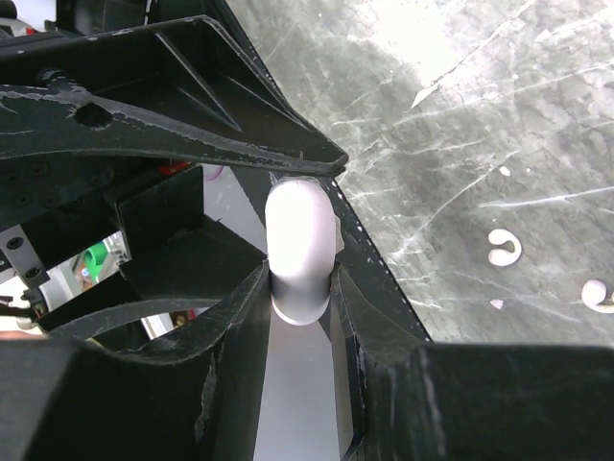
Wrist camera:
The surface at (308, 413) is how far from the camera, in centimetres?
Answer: Roughly 48.4 cm.
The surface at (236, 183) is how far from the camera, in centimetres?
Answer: Roughly 46.6 cm.
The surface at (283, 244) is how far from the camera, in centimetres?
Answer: Roughly 12.6 cm.
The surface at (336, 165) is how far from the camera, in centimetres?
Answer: Roughly 13.1 cm.
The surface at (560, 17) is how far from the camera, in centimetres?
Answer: Roughly 23.6 cm.
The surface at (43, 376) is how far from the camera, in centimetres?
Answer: Roughly 3.2 cm.
